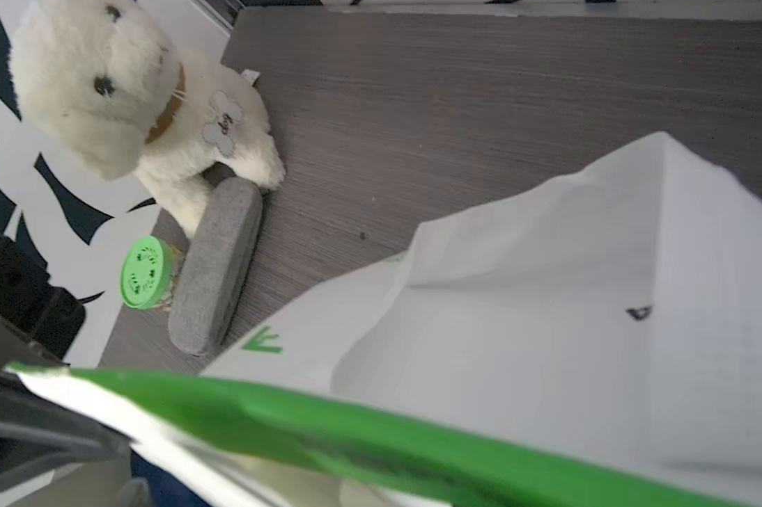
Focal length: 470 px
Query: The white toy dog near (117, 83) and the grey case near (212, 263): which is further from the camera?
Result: The grey case.
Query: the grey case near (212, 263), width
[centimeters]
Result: Around 6.1 cm.
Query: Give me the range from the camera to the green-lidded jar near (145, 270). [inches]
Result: Around 17.9 in.
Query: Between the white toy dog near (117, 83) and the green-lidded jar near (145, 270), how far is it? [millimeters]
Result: Around 184 mm.
